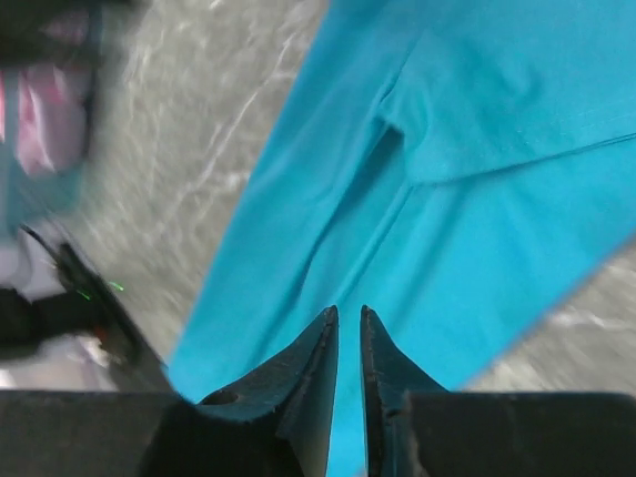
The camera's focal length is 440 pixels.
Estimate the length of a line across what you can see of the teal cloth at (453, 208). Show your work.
Physical size ≈ 20.9 cm
Opposite edges: (311, 51), (545, 309)
Size in the image = √((545 - 311)² + (309 - 51)²) = 348 px
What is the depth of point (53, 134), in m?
0.453
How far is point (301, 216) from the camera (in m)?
0.311
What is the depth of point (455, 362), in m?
0.271
